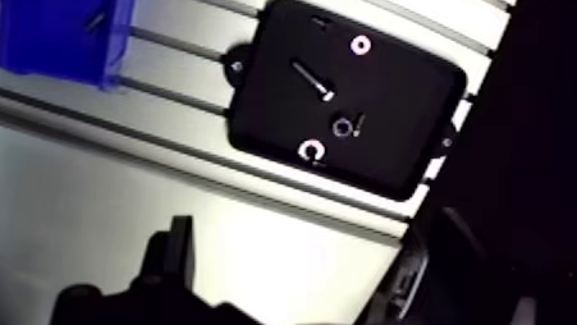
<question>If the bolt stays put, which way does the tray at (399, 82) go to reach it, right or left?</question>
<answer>Left.</answer>
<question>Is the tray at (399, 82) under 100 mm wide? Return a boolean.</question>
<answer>False</answer>
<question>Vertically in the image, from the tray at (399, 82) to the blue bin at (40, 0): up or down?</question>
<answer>Up.</answer>
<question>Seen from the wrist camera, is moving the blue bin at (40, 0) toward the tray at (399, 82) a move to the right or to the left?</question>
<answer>Right.</answer>
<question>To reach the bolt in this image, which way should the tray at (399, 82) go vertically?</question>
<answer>Up.</answer>
